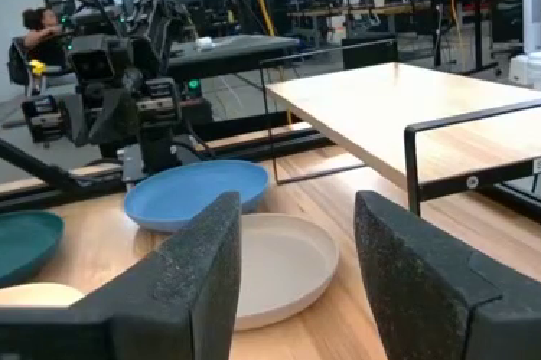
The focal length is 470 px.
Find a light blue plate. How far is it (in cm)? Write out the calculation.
Position in the image: (173, 195)
Edge pixels: (127, 213), (267, 174)
Span in the image = √((267 − 127)² + (213 − 174)²) = 145 px
Real span ≈ 18.8 cm
Depth = focal length × real span / span in the image = 470 × 18.8 / 145 = 60.9 cm
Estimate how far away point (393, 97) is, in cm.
48.2
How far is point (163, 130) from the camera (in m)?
0.74
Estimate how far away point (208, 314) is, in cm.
7.2
